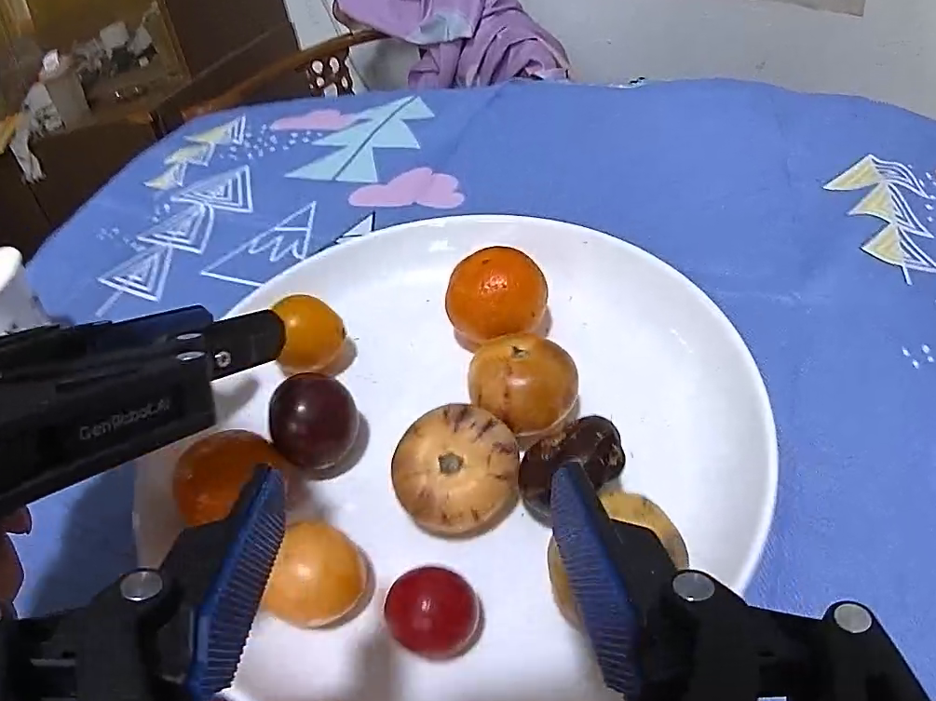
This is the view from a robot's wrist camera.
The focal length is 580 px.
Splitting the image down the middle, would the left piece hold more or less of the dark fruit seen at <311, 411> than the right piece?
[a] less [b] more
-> [b]
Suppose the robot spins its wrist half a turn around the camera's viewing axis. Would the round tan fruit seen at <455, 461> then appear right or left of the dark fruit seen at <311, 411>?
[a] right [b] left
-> [b]
